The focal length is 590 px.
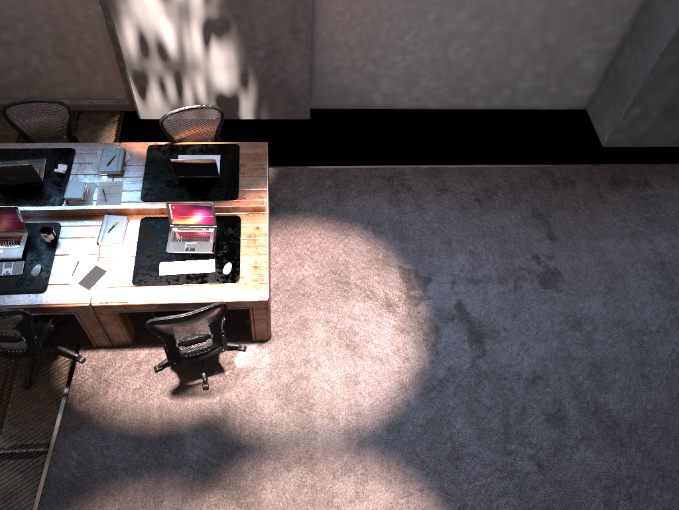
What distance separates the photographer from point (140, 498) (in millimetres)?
4466

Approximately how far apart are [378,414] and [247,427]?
1.10m

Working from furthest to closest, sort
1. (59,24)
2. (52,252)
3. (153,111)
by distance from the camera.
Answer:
(153,111), (59,24), (52,252)

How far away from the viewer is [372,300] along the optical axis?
18.3 ft

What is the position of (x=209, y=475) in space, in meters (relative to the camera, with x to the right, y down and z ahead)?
(-1.02, 1.72, 4.60)

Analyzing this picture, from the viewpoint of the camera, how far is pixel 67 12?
19.0ft

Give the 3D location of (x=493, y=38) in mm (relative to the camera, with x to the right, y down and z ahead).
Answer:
(1669, -2354, 6395)

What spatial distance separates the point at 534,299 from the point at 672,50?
288 cm

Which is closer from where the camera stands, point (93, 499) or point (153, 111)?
point (93, 499)

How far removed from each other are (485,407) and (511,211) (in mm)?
2260

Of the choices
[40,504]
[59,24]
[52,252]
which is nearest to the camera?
[40,504]

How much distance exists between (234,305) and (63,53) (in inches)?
140

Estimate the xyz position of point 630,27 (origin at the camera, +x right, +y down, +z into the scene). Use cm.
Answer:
(317, -248, 641)

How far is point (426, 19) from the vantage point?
6.14 meters

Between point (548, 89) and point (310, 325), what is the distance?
13.6 feet

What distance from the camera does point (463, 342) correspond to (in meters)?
5.40

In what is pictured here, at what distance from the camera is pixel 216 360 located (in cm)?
513

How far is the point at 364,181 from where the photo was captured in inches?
253

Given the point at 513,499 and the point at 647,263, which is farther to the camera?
the point at 647,263

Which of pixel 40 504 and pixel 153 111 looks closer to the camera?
pixel 40 504

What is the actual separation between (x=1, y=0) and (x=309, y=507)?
542 centimetres

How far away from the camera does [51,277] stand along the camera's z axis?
4653mm

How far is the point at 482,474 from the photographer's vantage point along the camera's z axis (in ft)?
15.6
